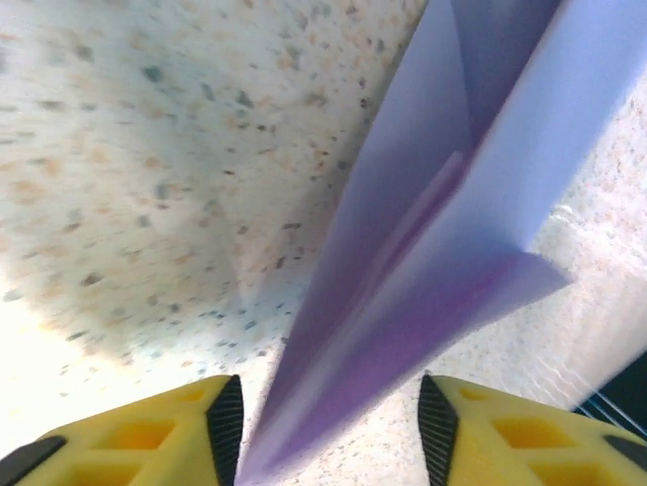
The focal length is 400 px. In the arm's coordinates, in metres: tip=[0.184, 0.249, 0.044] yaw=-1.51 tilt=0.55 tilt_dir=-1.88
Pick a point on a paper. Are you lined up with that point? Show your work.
Paper: at (506, 88)
Spot straight below the gripper: (270, 302)
Offset right in the image ~ 0.076 m
Offset up in the image ~ 0.051 m
Image right, in the arm's axes = (cos(yaw), sin(yaw)) = (cos(-1.51), sin(-1.51)) = (0.061, -0.998)
Image up, in the arm's axes = (-sin(yaw), cos(yaw)) = (0.998, 0.061)
Move = offset right * image right + offset up * image up = 0.076 * (0.061, -0.998) + 0.051 * (0.998, 0.061) = (0.056, -0.073) m
Target = tip + move = (0.184, 0.249) + (0.056, -0.073) = (0.240, 0.176) m
Distance to move = sqrt(0.056**2 + (-0.073)**2) = 0.092 m
Lined up (within 0.02 m)? 0.092 >= 0.02, so no
